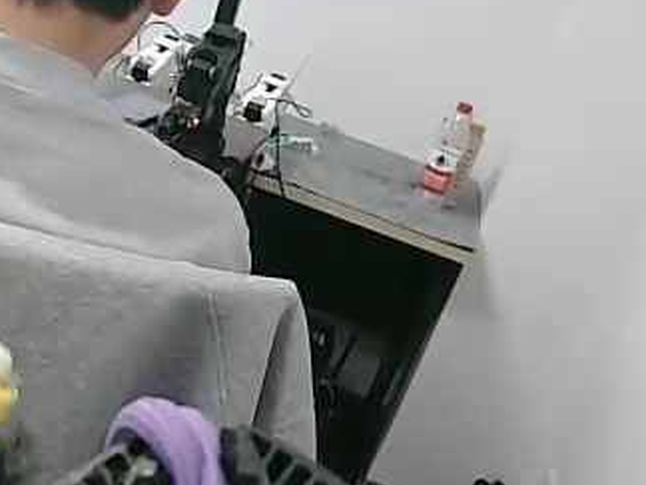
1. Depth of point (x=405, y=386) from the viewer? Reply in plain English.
Seen from the camera, point (x=405, y=386) lies at a depth of 2.19 m.
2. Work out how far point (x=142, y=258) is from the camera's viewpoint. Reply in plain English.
The distance from the camera to point (x=142, y=258) is 0.66 m.
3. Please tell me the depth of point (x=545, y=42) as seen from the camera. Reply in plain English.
Relative to the camera, point (x=545, y=42) sits at a depth of 2.24 m.
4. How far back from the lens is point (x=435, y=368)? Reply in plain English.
The camera is separated from point (x=435, y=368) by 2.31 m.
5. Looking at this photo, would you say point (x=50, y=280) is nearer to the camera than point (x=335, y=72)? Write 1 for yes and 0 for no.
1
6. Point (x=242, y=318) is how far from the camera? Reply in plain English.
By my estimate, point (x=242, y=318) is 0.69 m from the camera.
